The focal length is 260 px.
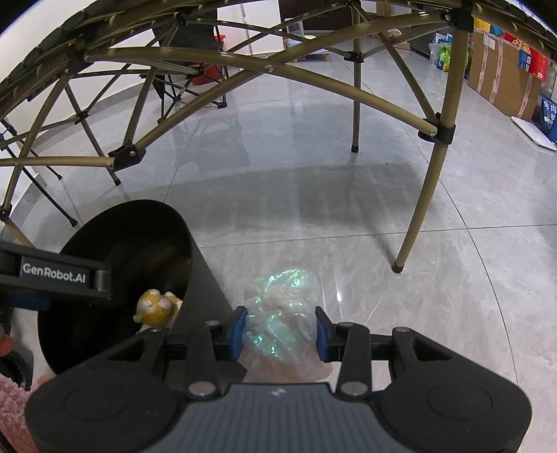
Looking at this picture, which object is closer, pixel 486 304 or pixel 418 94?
pixel 418 94

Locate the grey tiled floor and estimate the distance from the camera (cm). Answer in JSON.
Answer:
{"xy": [313, 216], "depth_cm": 60.0}

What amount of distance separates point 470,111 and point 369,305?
4.344ft

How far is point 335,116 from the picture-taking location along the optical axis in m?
0.892

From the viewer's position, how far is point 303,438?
40mm

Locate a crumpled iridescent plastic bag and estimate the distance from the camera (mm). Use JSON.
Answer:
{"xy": [278, 313], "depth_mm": 123}

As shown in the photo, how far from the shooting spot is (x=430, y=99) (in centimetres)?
103.3

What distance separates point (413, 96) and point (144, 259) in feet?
4.550

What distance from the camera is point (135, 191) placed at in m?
0.749

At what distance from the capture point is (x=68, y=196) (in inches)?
32.89

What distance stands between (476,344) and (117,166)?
0.675 metres

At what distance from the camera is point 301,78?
205mm

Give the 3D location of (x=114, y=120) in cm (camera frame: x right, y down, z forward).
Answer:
(-110.1, -87.6, 130.0)

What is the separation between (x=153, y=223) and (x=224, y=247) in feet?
0.918

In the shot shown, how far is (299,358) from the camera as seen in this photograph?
0.115m

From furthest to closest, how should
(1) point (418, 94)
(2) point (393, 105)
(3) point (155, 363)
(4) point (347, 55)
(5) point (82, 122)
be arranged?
1. (5) point (82, 122)
2. (4) point (347, 55)
3. (1) point (418, 94)
4. (2) point (393, 105)
5. (3) point (155, 363)

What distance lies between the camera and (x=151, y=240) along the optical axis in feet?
1.075

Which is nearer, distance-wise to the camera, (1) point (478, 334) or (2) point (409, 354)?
(2) point (409, 354)

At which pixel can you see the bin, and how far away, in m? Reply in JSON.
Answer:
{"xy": [202, 299], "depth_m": 0.219}

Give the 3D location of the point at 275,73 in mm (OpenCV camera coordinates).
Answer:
(-4, -167, 201)
